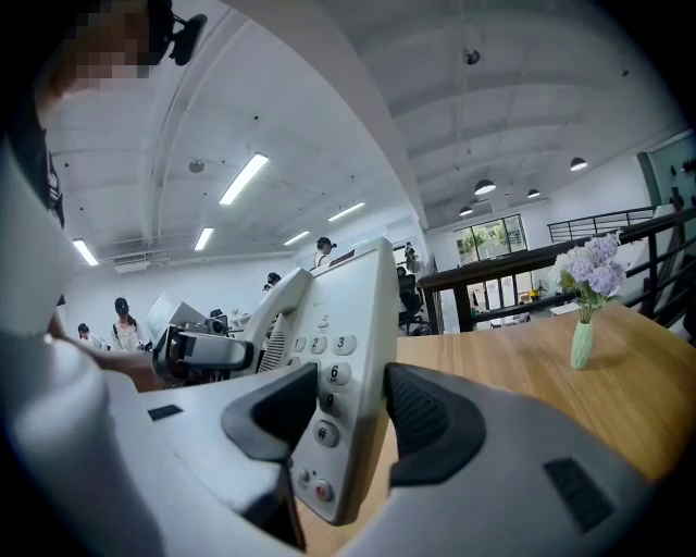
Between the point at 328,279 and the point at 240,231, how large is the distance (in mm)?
5836

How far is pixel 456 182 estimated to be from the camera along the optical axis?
423.3 centimetres

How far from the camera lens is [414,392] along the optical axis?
0.064m

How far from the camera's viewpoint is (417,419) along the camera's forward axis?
60 millimetres

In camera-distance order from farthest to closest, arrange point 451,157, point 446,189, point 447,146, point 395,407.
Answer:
point 446,189 → point 451,157 → point 447,146 → point 395,407

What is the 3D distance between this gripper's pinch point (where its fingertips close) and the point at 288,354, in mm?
47

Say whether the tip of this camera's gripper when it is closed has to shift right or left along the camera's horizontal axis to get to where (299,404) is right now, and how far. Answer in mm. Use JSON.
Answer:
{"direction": "left", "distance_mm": 21}

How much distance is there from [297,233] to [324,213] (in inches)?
48.65

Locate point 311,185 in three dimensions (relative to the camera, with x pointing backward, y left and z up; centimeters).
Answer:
(-377.5, 101.2, 251.3)

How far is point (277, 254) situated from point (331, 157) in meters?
3.873

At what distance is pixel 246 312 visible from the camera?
4.551 m

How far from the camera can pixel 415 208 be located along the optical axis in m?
3.408

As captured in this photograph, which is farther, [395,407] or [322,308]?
[322,308]

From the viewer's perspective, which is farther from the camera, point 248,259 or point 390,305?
point 248,259

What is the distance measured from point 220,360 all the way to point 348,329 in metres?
0.114

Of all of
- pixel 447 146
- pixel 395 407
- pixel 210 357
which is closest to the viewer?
pixel 395 407

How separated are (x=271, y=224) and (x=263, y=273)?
65.58 inches

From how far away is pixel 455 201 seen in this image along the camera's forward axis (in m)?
5.267

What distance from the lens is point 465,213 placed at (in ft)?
17.329

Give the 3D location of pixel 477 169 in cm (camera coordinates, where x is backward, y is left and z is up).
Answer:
(-350.4, -370.4, 335.2)

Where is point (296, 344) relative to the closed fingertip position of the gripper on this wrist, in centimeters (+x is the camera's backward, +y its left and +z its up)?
(-1.6, 3.7, 0.5)

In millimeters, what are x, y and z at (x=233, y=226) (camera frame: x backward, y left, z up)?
(-4130, 3503, 1693)

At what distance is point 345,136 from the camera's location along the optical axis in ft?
8.293

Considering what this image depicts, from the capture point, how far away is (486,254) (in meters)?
5.177

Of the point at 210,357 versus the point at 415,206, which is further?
the point at 415,206

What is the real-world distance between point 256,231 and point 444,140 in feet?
19.154

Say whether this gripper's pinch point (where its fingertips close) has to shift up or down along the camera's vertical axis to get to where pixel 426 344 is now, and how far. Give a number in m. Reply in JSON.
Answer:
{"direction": "down", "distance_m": 0.202}
